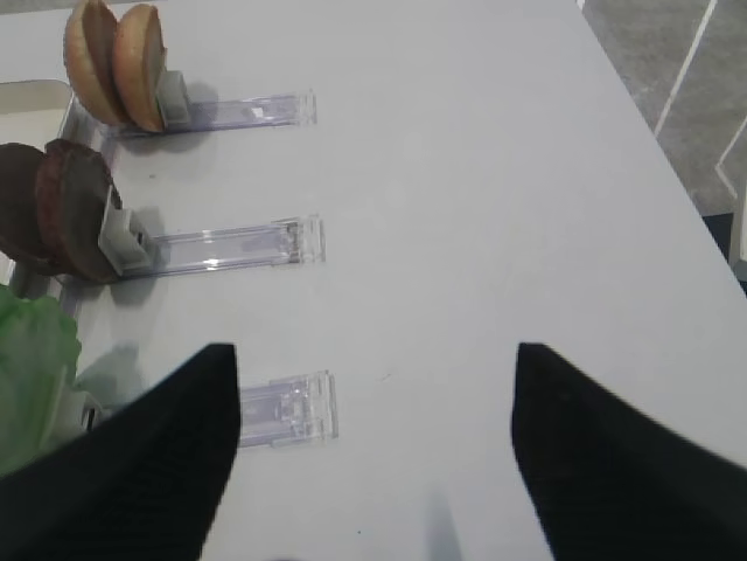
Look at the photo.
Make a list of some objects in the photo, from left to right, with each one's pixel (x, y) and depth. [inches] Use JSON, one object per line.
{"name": "white tray", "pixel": [32, 112], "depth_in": 19.9}
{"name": "green toy lettuce", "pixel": [40, 347], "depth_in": 11.4}
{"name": "toy burger bun", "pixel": [91, 28], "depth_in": 16.3}
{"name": "toy burger bun", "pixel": [138, 53], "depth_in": 16.5}
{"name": "clear plastic rail", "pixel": [299, 108], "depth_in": 19.8}
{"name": "clear plastic rail", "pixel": [299, 240], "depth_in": 16.3}
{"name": "clear plastic rail", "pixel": [301, 409], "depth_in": 13.3}

